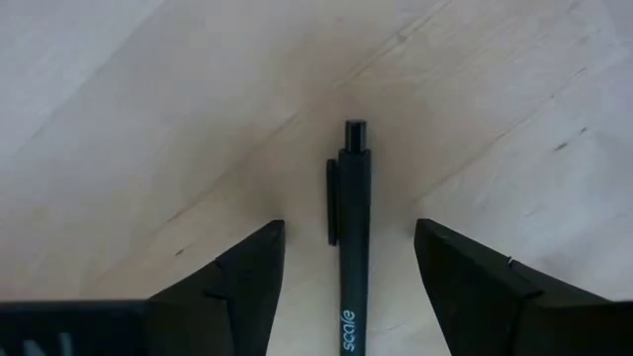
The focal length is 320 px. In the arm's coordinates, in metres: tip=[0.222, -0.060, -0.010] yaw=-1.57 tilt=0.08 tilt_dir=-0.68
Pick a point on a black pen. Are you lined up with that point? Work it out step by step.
Black pen: at (348, 171)
Spot straight below the gripper: (349, 237)
Gap right in the picture ≈ -0.001 m
Gap up in the picture ≈ 0.024 m
Picture right, in the arm's axes = (cos(yaw), sin(yaw)) = (cos(-1.57), sin(-1.57)) = (0.001, -1.000)
Picture up, in the arm's axes = (-sin(yaw), cos(yaw)) = (1.000, 0.001)
Move = gap right · picture right + gap up · picture up = -0.001 · (0.001, -1.000) + 0.024 · (1.000, 0.001) = (0.024, 0.001) m
Target = tip + move = (0.222, -0.060) + (0.024, 0.001) = (0.246, -0.059) m
Length of the move = √(0.024² + 0.001²) = 0.024 m
Lined up (within 0.02 m)? 0.024 ≥ 0.02, so no
